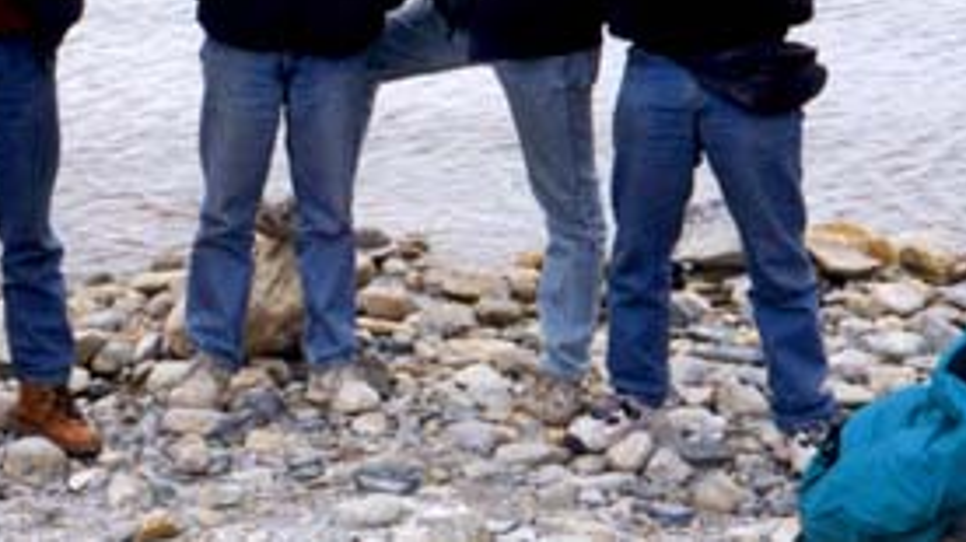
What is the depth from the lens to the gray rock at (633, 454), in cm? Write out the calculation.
Opposite edges: (606, 451), (654, 451)
Real span across the line of sight ≈ 15.8 cm
Span in pixels = 654 − 606 = 48 px
Focal length ≈ 2000 px
Depth = focal length × real span ÷ span in pixels = 2000 × 15.8 ÷ 48 = 658.3 cm
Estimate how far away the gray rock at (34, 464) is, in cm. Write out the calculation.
Opposite edges: (0, 461), (70, 461)
Real span across the line of sight ≈ 23.2 cm
Span in pixels = 70 − 0 = 70 px
Depth = focal length × real span ÷ span in pixels = 2000 × 23.2 ÷ 70 = 662.9 cm
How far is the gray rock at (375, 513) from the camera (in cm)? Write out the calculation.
Opposite edges: (334, 515), (408, 507)
Real span across the line of sight ≈ 22.8 cm
Span in pixels = √((408 − 334)² + (515 − 507)²) = 74 px
Depth = focal length × real span ÷ span in pixels = 2000 × 22.8 ÷ 74 = 616.2 cm
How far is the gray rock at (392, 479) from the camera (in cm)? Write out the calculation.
Opposite edges: (353, 473), (423, 480)
Real span across the line of sight ≈ 22.6 cm
Span in pixels = √((423 − 353)² + (480 − 473)²) = 70 px
Depth = focal length × real span ÷ span in pixels = 2000 × 22.6 ÷ 70 = 645.7 cm
